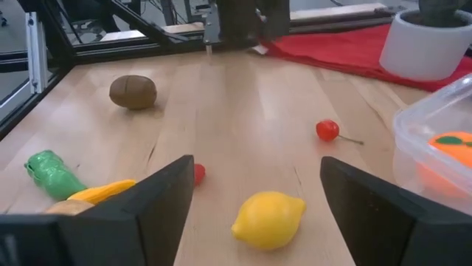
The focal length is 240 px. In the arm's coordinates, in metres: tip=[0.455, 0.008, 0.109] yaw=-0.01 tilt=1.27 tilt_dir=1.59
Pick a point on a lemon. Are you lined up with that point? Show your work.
Lemon: pixel (268, 220)
Spot straight below the gripper: below the image
Offset right in the image ≈ 0.006 m
Offset up in the image ≈ 0.024 m
Image right, in the arm's axes = (cos(yaw), sin(yaw)) = (cos(-0.01), sin(-0.01)) = (1.000, -0.010)
Image up, in the arm's axes = (-sin(yaw), cos(yaw)) = (0.010, 1.000)
Move = offset right × image right + offset up × image up = 0.006 × (1.000, -0.010) + 0.024 × (0.010, 1.000) = (0.006, 0.024) m
Goal = tip + move = (0.455, 0.008) + (0.006, 0.024) = (0.461, 0.032) m
Distance to move = √(0.006² + 0.024²) = 0.025 m
Lined up (within 0.02 m)? 0.025 ≥ 0.02, so no
